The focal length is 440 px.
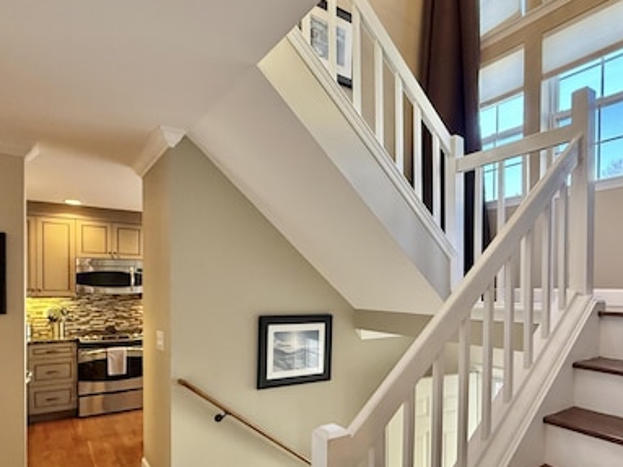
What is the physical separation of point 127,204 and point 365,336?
3.10 m

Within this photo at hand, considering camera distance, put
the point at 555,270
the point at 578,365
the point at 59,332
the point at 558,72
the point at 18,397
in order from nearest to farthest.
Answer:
the point at 578,365 → the point at 555,270 → the point at 18,397 → the point at 558,72 → the point at 59,332

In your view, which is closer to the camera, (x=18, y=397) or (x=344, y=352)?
(x=18, y=397)

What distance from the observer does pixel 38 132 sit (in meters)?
2.77

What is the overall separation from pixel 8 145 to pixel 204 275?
1.41 metres

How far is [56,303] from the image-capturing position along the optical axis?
210 inches

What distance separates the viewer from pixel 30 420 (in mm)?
4551

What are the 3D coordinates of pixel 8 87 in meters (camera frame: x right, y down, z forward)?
(-1.36, -0.64, 2.20)

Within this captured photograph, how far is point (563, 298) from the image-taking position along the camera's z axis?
1.72 meters

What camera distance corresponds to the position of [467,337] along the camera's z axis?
4.58ft

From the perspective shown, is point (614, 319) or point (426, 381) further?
point (426, 381)

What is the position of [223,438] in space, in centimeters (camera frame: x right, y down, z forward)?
(-57, 136, 276)

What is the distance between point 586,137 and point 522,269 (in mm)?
642

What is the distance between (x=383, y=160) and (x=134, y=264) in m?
4.00

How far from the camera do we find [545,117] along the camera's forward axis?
3.36 m

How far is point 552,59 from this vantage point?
3.38 meters

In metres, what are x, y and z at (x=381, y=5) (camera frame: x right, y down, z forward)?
(0.63, -1.93, 4.11)

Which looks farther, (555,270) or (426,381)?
(426,381)

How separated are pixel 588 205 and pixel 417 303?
1278 mm

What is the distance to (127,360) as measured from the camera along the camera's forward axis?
5.02m

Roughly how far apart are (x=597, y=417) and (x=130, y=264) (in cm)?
511

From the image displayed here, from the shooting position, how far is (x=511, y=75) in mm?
3699

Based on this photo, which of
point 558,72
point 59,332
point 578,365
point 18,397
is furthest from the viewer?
point 59,332
